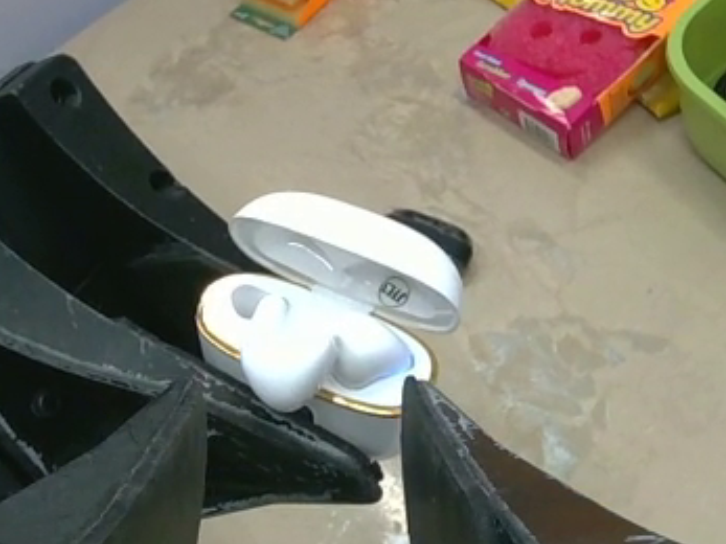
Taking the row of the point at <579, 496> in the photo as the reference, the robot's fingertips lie above it.
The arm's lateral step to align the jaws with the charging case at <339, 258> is 0.3 in to the right.
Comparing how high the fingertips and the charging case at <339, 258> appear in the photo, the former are lower.
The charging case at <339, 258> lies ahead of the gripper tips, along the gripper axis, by 1.3 in.
